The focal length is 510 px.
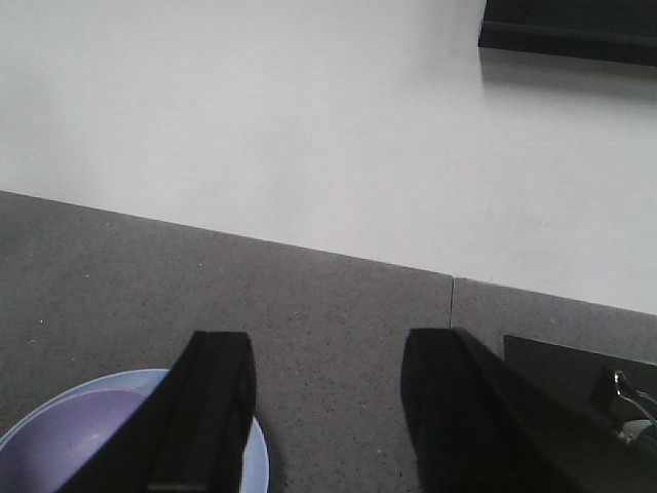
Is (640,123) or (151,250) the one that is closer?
(640,123)

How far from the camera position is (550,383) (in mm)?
535

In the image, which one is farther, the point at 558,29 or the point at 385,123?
the point at 385,123

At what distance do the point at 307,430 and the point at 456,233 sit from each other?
0.325 m

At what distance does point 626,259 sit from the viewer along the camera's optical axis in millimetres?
625

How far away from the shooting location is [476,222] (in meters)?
0.653

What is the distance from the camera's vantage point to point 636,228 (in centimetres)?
60.4

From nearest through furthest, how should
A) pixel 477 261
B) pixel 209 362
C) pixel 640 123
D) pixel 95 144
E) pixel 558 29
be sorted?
pixel 209 362, pixel 558 29, pixel 640 123, pixel 477 261, pixel 95 144

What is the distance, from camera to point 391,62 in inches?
22.99

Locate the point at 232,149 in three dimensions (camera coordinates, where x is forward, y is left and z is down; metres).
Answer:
(0.693, 0.127, -0.109)

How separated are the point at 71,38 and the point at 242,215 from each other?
0.319 meters

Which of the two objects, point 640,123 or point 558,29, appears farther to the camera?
point 640,123

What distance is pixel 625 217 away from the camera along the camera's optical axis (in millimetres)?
601

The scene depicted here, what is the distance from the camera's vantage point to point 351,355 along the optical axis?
560 mm

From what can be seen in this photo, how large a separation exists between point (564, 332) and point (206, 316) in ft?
1.392

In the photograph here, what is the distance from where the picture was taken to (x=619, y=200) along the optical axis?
593mm

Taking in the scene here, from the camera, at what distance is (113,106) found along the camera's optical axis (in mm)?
707

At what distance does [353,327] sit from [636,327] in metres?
0.349

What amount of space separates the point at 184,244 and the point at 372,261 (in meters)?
0.269

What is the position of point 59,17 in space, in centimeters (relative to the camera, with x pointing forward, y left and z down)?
(66.3, 34.3, -27.3)

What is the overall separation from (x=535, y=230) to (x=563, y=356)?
156 millimetres

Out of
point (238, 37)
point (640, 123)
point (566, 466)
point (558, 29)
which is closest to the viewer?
point (566, 466)

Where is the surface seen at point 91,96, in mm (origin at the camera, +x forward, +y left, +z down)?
(708, 322, -184)
